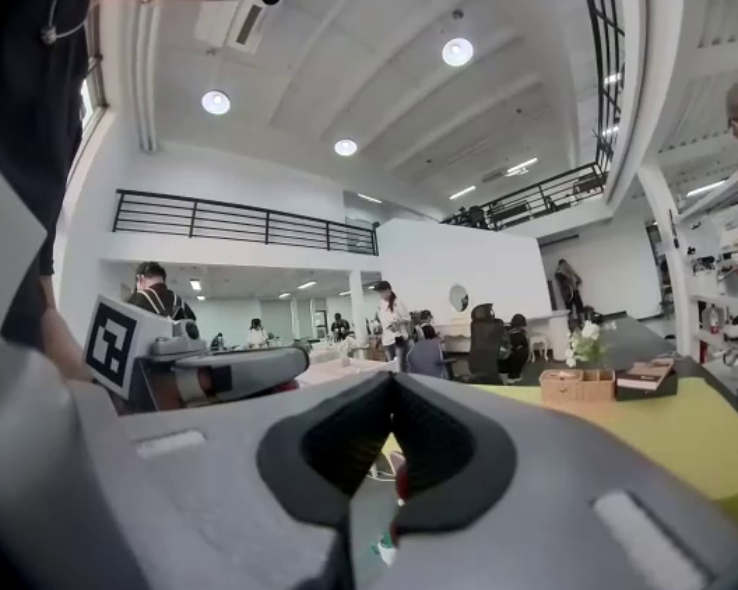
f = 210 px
| distance camera to pixel <526, 389> | 84 centimeters. |
| pixel <424, 341> depth value | 233 centimeters. |
| pixel <274, 266> z-depth | 418 centimeters. |
